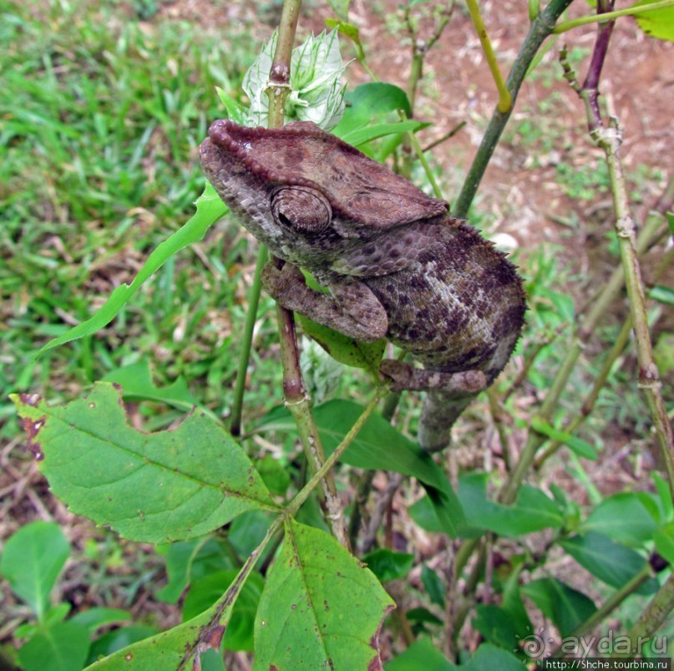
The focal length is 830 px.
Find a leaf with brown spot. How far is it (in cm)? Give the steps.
Position in the image: (140, 468)
Edge pixels: (22, 423), (276, 508)
Span in the image = √((276 - 22)² + (508 - 423)²) = 268 px
Physical span ≈ 6.3 cm
Depth = focal length · physical span / span in the image = 830 · 6.3 / 268 = 19.5 cm
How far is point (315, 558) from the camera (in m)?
0.190
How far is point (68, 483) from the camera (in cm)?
19.3
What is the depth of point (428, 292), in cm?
27.7
